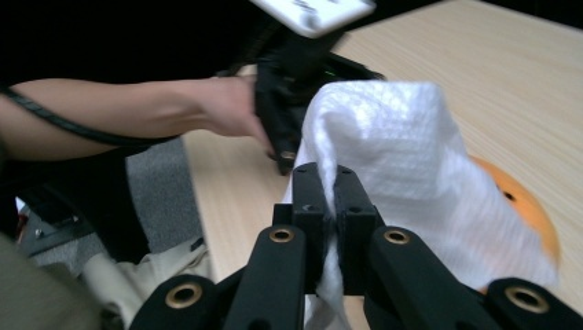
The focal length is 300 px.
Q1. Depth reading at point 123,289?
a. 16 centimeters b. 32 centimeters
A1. b.

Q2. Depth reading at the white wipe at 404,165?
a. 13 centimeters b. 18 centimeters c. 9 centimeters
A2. a.

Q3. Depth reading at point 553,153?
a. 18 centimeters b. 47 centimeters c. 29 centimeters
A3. c.

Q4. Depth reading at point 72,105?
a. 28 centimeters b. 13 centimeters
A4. a.

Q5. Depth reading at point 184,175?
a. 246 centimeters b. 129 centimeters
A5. b.

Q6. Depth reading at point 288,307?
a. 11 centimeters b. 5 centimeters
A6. b.

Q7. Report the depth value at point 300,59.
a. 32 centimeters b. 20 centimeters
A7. b.

